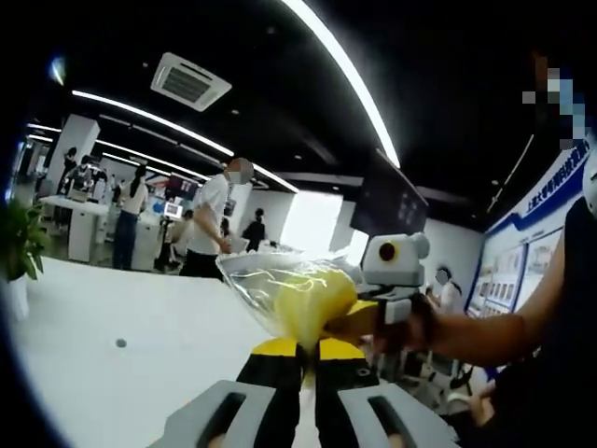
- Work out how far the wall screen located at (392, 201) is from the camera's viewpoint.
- Estimated at 0.78 metres.
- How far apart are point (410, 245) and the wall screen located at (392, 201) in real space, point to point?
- The distance is about 0.63 metres.
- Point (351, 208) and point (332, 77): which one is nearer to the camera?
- Point (332, 77), I think.
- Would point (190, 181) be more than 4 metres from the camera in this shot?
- no
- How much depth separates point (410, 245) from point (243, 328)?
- 0.49 metres farther.
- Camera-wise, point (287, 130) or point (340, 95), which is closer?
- Looks like point (340, 95).
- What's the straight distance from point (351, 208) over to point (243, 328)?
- Approximately 4.41 metres.
